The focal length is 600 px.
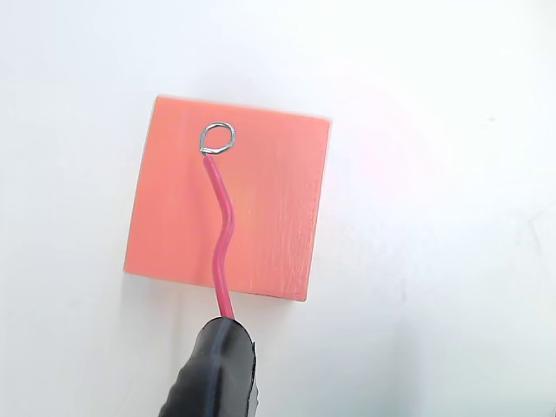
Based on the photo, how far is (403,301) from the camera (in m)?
0.201

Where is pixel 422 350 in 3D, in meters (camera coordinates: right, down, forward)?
(0.045, 0.049, 0.199)

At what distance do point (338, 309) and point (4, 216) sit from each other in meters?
0.127

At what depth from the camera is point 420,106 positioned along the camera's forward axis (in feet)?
0.692

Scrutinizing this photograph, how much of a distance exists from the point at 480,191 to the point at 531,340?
0.195 feet

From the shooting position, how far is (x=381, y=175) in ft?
0.679

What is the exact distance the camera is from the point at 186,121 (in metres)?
0.159

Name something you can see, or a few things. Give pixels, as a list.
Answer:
- ring terminal (217, 138)
- thin red wire (221, 235)

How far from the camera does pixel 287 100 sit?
0.209m

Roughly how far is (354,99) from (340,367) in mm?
94

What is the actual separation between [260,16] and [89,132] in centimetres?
7.6

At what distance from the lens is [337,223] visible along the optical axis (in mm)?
204

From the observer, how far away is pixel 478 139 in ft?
0.691

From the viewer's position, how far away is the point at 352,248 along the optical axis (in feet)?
0.666

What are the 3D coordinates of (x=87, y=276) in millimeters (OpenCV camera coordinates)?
(-73, 23, 199)
